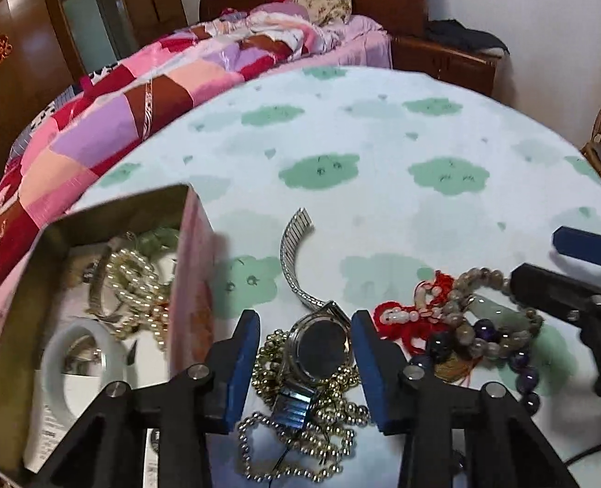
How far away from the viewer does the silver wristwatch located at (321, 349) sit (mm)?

122 mm

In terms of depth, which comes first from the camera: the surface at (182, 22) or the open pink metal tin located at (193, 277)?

the open pink metal tin located at (193, 277)

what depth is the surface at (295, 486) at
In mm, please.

93 mm

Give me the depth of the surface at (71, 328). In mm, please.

131 mm

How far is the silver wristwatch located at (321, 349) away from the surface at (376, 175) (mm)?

143 mm

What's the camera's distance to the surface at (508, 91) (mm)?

1086 mm

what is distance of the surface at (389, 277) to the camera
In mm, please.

157 mm

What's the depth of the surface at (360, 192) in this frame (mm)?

202 mm

